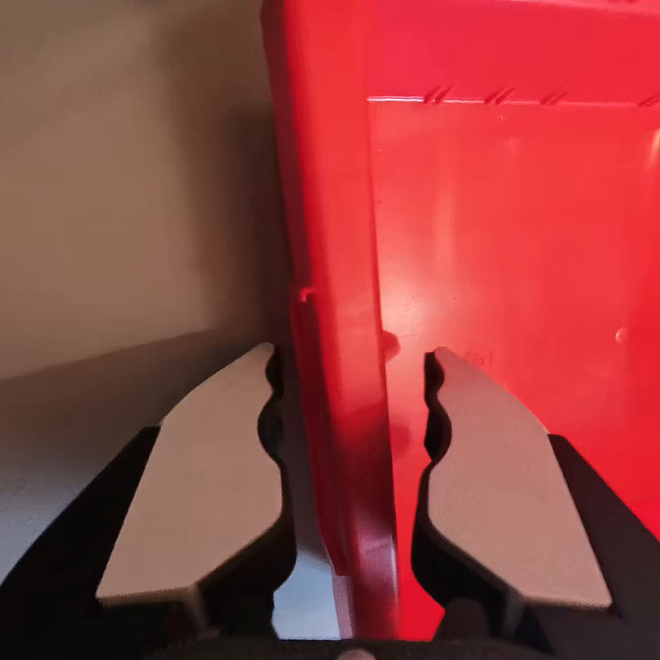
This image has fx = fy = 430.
Pick the nearer of the spot at pixel (x=579, y=242) and the spot at pixel (x=516, y=414). Reply in plain English. Answer: The spot at pixel (x=516, y=414).
So how far away from us is the spot at pixel (x=376, y=70) in this picture (meters)? Reply in plain English. Answer: It's about 0.122 m away.
Please compute the straight-line distance between the spot at pixel (x=219, y=448) and the spot at pixel (x=525, y=364). In meters, please. Reply in plain English. Answer: Somewhere around 0.136 m.
